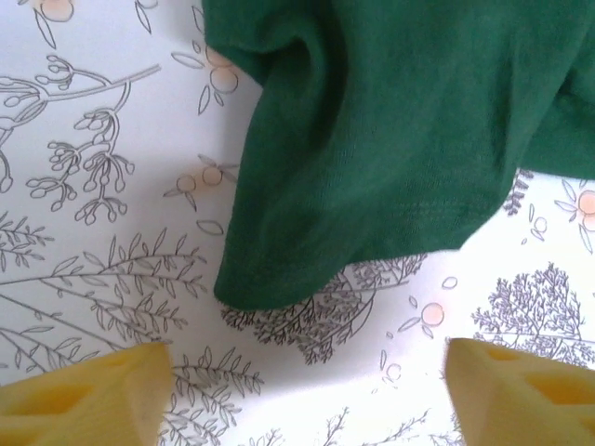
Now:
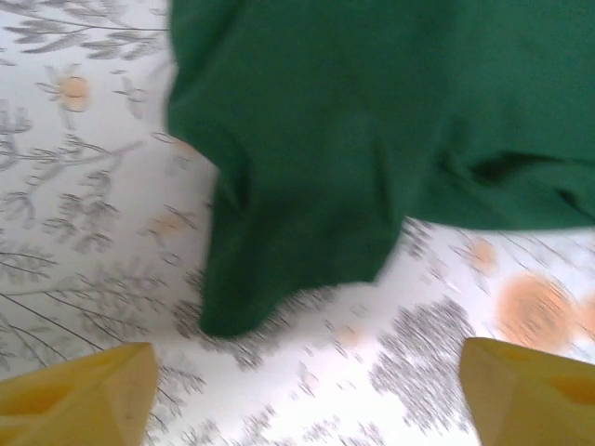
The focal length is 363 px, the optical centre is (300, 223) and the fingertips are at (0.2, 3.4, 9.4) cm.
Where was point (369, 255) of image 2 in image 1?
[462, 216]
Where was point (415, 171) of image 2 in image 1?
[538, 96]
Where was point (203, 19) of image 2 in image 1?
out of view
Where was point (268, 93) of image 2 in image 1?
out of view
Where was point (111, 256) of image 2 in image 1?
[127, 227]
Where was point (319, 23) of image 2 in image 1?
out of view
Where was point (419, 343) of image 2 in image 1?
[519, 319]
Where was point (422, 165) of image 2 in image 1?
[550, 87]
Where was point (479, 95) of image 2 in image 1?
out of view
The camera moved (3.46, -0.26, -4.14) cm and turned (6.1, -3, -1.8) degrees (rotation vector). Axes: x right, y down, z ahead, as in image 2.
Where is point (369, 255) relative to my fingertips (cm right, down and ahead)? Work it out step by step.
In image 1: (462, 216)
Lens distortion: small
With the camera's turn undone = (462, 216) rotated by (-6.1, 3, 1.8) degrees = (486, 261)
Parallax in x = 486 - 369 = 117 px
Pixels from centre = 486 - 300 = 186 px
Depth = (focal length × move right - pixels from centre × move ahead) / parallax = (363 × 3.46 - 186 × (-4.14)) / 117 = (1255.98 - (-770.04)) / 117 = 2026.02 / 117 = 17.3 cm
Right of the camera = (x - centre x) × depth / focal length = (369 - 300) × 17.3 / 363 = 3.3 cm
Down from the camera = (y - centre y) × depth / focal length = (255 - 223) × 17.3 / 363 = 1.5 cm
From the fingertips = (right, down, depth) - fingertips = (3.3, 1.5, 17.3) - (0.2, 3.4, 9.4) = (3.1, -1.9, 7.9) cm
Would the fingertips close on that exact spot? no
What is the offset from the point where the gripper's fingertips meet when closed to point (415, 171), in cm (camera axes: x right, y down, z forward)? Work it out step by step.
In image 1: (538, 96)
Lens distortion: small
With the camera's turn undone = (538, 96) rotated by (-6.1, 3, 1.8) degrees = (562, 142)
Parallax in x = 562 - 415 = 147 px
Pixels from centre = 562 - 300 = 262 px
Depth = (focal length × move right - pixels from centre × move ahead) / parallax = (363 × 3.46 - 262 × (-4.14)) / 147 = (1255.98 - (-1084.68)) / 147 = 2340.66 / 147 = 15.9 cm
Right of the camera = (x - centre x) × depth / focal length = (415 - 300) × 15.9 / 363 = 5.0 cm
Down from the camera = (y - centre y) × depth / focal length = (171 - 223) × 15.9 / 363 = -2.3 cm
From the fingertips = (right, down, depth) - fingertips = (5.0, -2.3, 15.9) - (0.2, 3.4, 9.4) = (4.8, -5.7, 6.5) cm
Would the fingertips close on that exact spot? no
